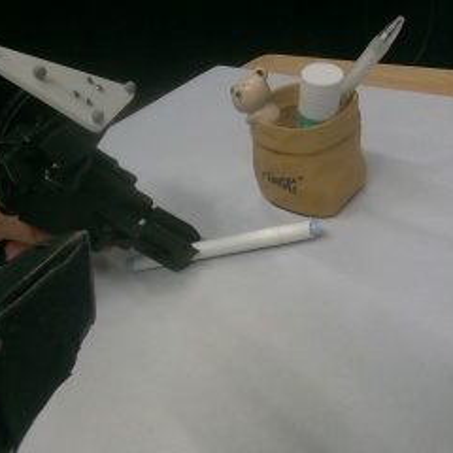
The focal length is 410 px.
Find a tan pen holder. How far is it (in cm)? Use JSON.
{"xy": [310, 168], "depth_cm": 27.7}
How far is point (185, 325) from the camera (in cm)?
26.2
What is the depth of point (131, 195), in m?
0.290
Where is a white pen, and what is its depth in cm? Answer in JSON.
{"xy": [380, 44], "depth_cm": 25.2}
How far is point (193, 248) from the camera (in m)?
0.295
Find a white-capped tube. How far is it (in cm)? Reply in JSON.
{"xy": [304, 231], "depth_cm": 28.8}
